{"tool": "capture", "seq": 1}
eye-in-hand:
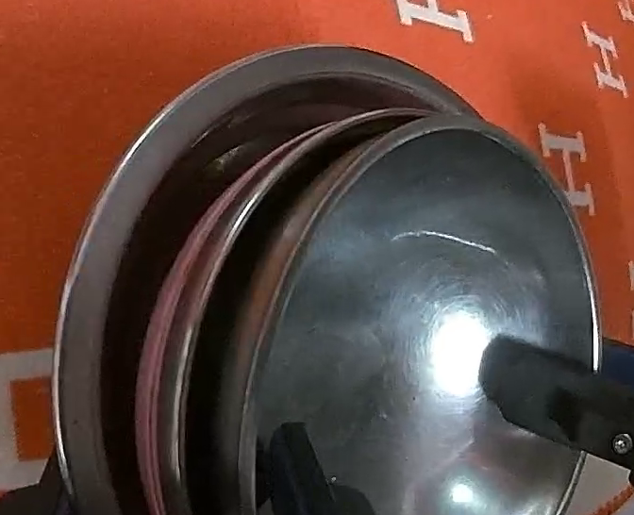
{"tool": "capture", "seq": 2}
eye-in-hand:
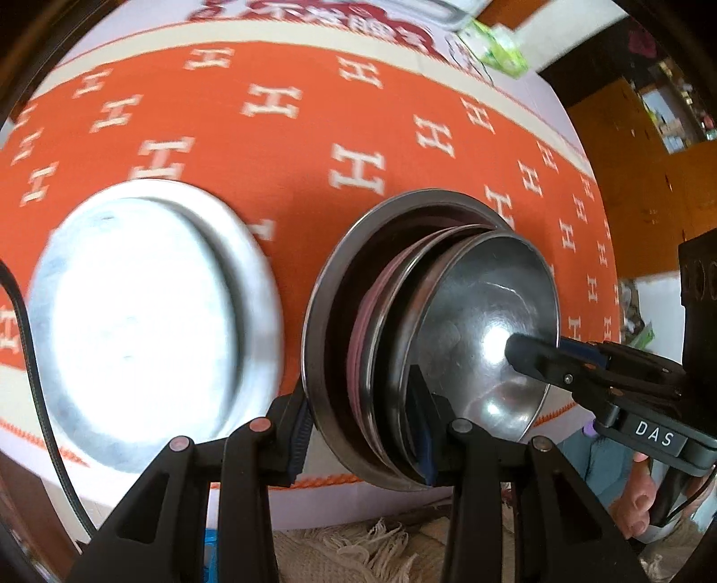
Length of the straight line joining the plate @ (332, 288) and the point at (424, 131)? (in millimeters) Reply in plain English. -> Estimated: 247 mm.
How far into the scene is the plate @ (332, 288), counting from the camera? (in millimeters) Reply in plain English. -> 100 mm or so.
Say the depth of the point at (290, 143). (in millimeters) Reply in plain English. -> The point at (290, 143) sits about 201 mm away.
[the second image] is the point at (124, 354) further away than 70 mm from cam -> Yes.
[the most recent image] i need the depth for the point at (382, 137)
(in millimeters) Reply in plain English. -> Roughly 231 mm.
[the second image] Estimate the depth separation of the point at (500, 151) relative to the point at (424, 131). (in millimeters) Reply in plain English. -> Approximately 44 mm.
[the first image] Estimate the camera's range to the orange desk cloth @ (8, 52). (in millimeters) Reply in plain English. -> It's 134 mm away.
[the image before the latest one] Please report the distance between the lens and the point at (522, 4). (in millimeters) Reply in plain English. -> The camera is 284 mm from the point at (522, 4).
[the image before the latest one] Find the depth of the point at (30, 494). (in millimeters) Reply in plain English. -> About 81 mm.
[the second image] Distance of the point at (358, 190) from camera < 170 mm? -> No.
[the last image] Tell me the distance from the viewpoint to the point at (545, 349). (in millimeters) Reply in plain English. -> Estimated at 119 mm.
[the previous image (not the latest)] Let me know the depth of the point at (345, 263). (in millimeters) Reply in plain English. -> Around 130 mm.
